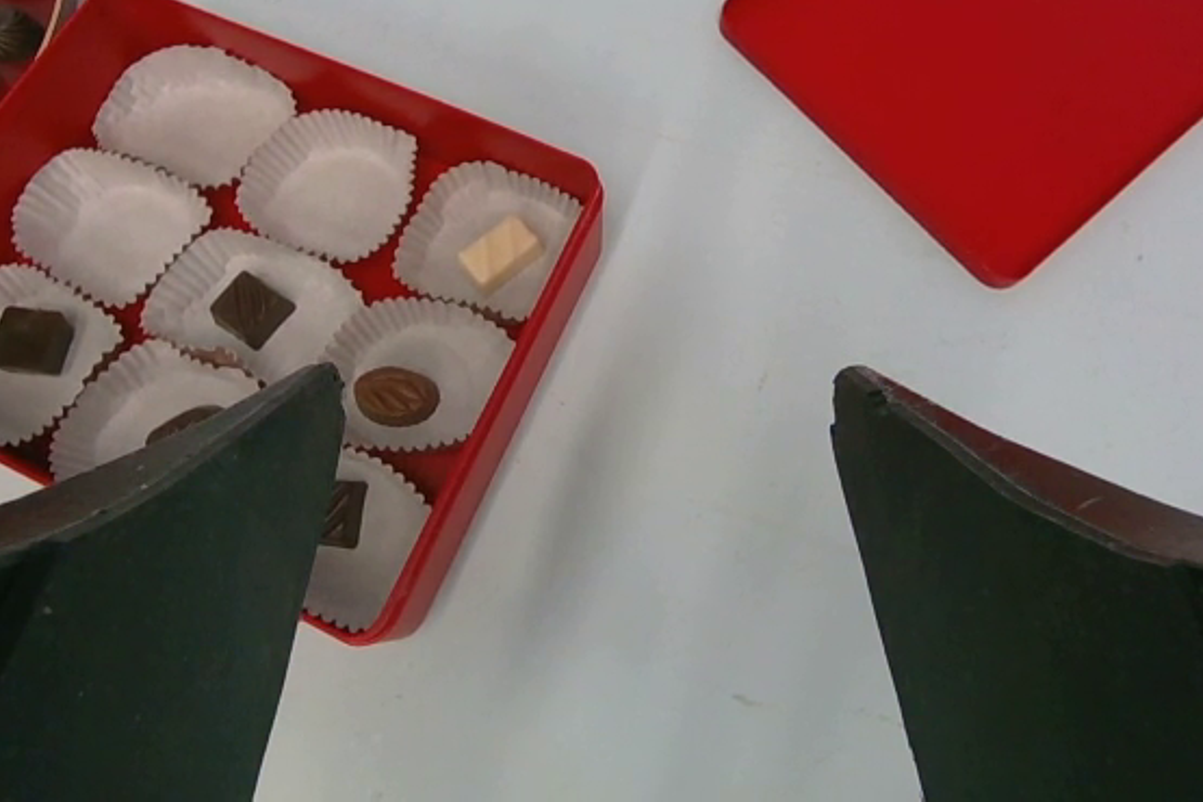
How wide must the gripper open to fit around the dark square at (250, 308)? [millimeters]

Somewhere near 29 mm.

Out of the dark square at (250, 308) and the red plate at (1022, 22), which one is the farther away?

The red plate is the farther one.

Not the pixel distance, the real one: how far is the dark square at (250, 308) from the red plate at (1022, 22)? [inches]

I'd say 16.1 in.

